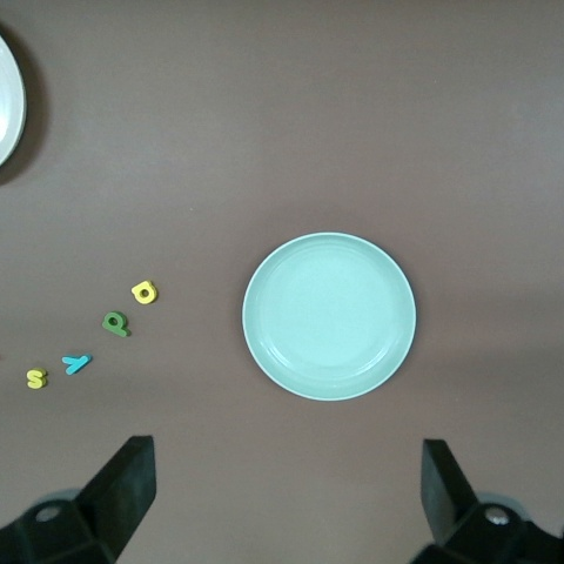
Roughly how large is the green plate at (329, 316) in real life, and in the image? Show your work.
True size: about 20.0 cm
Edges: (242, 317), (416, 317)
Size in pixels = 416 - 242 = 174 px
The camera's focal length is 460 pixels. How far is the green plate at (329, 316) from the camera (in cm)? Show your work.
Depth = focal length * true size / size in pixels = 460 * 20.0 / 174 = 52.9 cm
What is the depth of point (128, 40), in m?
0.505
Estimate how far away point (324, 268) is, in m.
0.533
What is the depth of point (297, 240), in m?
0.509
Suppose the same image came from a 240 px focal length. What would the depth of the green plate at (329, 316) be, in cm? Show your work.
Depth = focal length * true size / size in pixels = 240 * 20.0 / 174 = 27.6 cm
